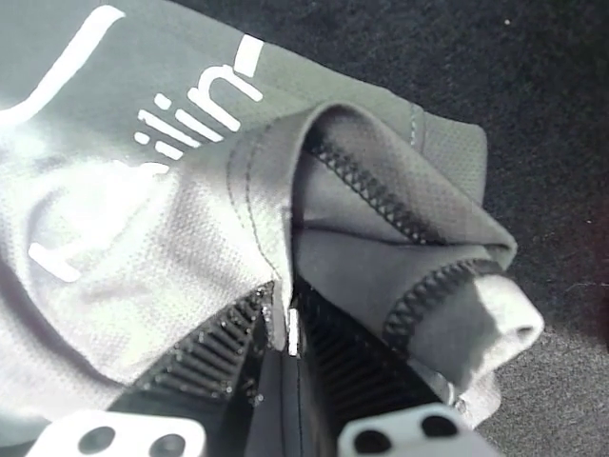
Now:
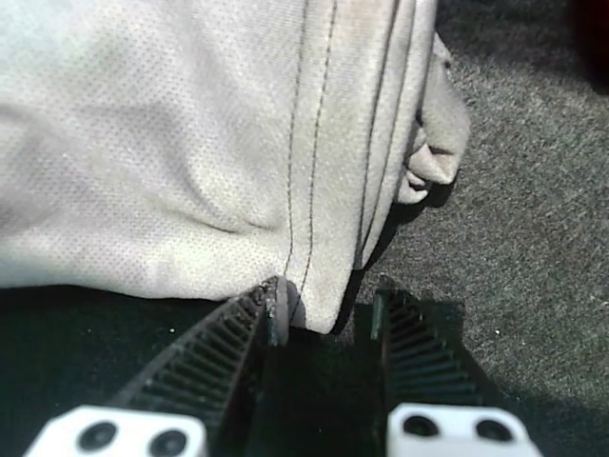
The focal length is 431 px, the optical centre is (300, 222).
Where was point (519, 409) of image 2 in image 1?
out of view
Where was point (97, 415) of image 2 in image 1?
on the gripper
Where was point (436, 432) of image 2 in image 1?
on the gripper
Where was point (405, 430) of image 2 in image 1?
on the gripper
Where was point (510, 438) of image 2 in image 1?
on the gripper
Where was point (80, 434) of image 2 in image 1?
on the gripper
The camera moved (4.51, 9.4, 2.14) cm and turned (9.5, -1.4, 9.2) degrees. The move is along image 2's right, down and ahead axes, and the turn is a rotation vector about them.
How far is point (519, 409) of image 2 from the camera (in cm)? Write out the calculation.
Match in image 1: out of view, so can't triangulate
Depth by eye: about 16.3 cm
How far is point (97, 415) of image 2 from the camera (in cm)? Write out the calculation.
Match in image 1: it moves with the camera, so can't triangulate
Depth by eye: about 7.5 cm
